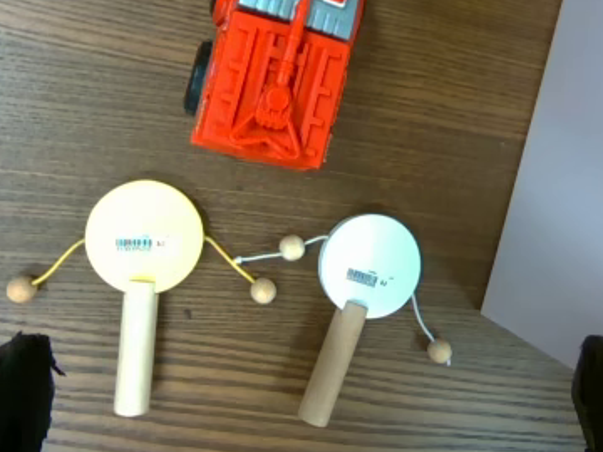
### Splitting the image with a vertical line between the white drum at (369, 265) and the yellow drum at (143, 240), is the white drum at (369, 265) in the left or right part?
Right

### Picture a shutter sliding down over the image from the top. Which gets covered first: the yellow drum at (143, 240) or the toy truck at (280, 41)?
The toy truck

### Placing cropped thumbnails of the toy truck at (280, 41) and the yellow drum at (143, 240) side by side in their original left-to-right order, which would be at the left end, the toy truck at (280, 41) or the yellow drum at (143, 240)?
The yellow drum

